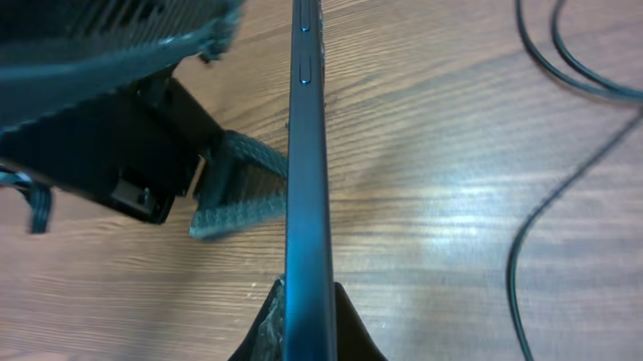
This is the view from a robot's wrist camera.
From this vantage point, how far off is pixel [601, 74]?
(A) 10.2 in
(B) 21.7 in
(A) 10.2 in
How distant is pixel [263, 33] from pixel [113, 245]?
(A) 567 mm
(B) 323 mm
(B) 323 mm
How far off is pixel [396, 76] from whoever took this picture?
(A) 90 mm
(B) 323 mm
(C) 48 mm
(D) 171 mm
(B) 323 mm
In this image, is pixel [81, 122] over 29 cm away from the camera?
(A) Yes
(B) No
(B) No
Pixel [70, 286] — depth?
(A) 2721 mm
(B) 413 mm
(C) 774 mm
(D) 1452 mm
(B) 413 mm
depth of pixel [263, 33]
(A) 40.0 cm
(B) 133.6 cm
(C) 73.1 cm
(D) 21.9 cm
(A) 40.0 cm
